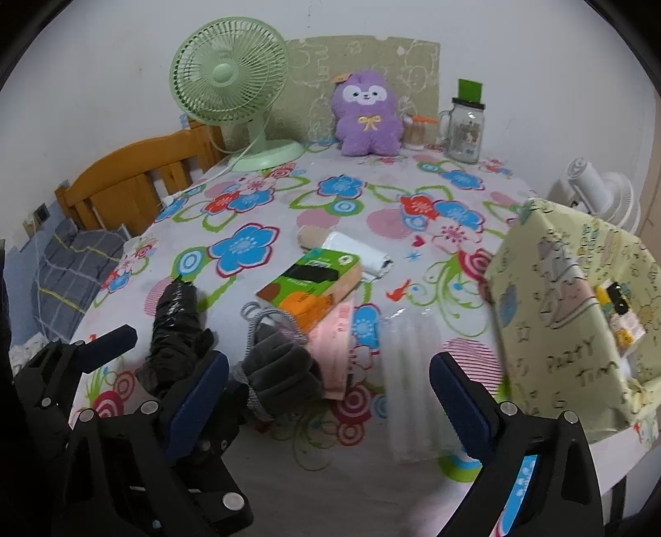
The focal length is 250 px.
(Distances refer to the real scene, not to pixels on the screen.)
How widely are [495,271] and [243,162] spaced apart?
1.570 ft

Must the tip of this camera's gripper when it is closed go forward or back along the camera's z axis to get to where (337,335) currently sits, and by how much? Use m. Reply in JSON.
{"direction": "forward", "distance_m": 0.048}

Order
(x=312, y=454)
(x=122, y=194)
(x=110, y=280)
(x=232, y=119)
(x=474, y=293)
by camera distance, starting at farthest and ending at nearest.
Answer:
(x=122, y=194) → (x=232, y=119) → (x=110, y=280) → (x=474, y=293) → (x=312, y=454)

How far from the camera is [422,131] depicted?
1.491 ft

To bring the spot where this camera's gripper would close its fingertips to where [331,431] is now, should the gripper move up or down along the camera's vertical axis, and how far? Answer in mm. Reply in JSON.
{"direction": "down", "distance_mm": 55}

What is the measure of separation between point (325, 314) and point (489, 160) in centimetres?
57.4

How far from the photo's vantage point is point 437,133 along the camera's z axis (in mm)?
506

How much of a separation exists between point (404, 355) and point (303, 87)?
2.006 feet

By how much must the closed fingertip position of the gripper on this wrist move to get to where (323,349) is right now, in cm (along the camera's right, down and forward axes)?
(-0.5, 0.9, 4.2)

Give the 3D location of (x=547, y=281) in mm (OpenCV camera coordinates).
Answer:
(126, -1, 106)

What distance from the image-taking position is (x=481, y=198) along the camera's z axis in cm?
32.8

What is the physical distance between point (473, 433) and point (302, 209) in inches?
12.18

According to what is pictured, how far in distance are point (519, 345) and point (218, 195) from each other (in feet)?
1.483

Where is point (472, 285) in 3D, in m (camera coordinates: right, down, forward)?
(0.135, 0.002, 0.210)

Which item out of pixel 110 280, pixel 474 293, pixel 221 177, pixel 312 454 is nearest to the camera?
pixel 312 454

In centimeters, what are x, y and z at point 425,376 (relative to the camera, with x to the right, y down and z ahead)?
(6.7, 6.4, 15.8)

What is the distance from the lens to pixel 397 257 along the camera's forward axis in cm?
24.4

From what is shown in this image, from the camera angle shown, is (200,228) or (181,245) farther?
(200,228)

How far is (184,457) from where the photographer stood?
6.3 centimetres

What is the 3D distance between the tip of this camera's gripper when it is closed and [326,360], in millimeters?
39

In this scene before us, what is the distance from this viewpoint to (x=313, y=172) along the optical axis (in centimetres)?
41.6

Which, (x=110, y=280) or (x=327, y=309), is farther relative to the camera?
(x=110, y=280)

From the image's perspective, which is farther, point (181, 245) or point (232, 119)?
point (232, 119)

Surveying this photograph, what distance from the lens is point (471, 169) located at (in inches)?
16.30

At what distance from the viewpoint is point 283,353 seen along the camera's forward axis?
0.139 m

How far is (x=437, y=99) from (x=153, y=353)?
2.307ft

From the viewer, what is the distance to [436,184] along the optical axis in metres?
0.359
